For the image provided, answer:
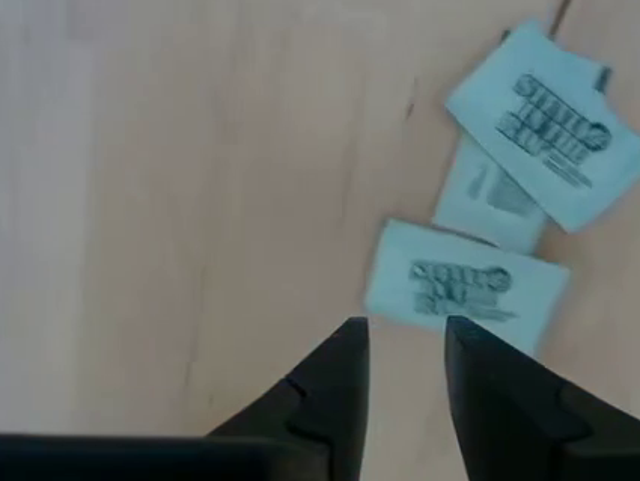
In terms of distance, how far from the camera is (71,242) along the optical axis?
0.188 meters

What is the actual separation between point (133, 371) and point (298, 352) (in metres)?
0.069

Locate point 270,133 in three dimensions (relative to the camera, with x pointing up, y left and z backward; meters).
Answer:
(0.036, 0.016, -0.166)

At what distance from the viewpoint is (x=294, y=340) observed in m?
0.181

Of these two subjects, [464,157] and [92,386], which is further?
[92,386]

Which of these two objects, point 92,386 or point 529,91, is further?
point 92,386

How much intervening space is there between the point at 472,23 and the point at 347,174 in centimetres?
6.0

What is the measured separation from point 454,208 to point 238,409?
0.113 m

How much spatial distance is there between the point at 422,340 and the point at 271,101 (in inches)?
3.84

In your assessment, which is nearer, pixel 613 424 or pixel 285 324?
pixel 613 424

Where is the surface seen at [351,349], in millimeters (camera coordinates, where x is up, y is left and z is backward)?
(-19, -6, -85)

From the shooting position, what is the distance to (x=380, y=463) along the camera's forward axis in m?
0.187

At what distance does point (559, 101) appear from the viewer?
0.146 m

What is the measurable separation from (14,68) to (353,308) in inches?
5.75

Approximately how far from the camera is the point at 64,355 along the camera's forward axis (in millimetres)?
200

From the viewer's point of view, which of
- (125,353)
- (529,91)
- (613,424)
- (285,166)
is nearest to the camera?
(613,424)

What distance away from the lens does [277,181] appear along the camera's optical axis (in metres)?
0.169

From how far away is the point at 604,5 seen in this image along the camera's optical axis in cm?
14.0

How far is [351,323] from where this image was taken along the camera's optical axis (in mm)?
100

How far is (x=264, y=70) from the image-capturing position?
16.2cm

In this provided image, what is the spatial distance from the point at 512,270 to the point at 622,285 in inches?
1.44

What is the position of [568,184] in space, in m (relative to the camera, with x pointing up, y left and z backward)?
(0.018, -0.079, -0.151)

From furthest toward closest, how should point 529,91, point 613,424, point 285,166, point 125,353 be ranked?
point 125,353
point 285,166
point 529,91
point 613,424
